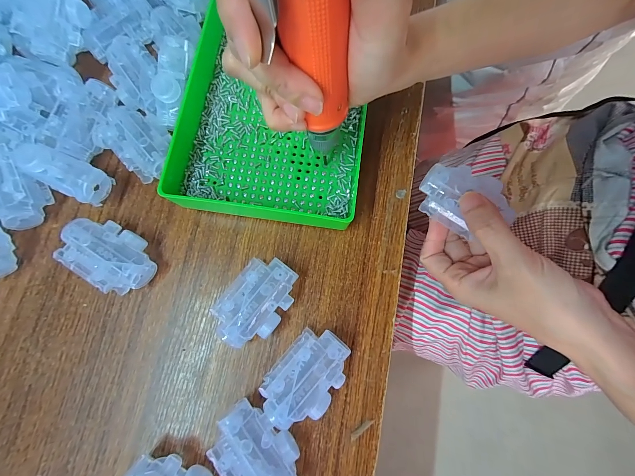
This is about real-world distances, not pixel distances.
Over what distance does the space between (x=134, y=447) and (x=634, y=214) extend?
0.453 meters

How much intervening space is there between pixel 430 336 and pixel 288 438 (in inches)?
7.27

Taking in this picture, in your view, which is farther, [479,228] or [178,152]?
[178,152]

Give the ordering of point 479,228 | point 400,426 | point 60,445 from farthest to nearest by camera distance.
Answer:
point 400,426, point 60,445, point 479,228

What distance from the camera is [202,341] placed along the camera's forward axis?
0.229m

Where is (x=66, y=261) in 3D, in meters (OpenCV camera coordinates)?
(-0.187, 0.017, 0.212)

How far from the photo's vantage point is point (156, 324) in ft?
0.755

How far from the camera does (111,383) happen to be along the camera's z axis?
0.728 feet

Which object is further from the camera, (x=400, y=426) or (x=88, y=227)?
(x=400, y=426)

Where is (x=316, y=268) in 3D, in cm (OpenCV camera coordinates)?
(-0.1, 2.6, 24.0)

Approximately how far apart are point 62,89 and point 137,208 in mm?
117

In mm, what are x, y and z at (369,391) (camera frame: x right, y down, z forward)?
(40, 118, 219)

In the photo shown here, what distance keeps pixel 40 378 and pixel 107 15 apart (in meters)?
0.319

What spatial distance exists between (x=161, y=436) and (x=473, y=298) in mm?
255

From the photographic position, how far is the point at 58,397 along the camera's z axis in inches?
8.63

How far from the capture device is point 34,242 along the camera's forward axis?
9.58 inches

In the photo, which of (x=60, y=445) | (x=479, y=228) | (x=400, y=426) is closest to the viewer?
(x=479, y=228)

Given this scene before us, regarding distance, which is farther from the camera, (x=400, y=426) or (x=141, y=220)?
(x=400, y=426)

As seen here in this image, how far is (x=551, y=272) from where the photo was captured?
17.8 centimetres

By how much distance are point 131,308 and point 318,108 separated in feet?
0.705

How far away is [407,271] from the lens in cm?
31.0

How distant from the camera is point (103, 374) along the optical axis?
223mm

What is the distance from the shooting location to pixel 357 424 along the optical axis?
0.701 feet
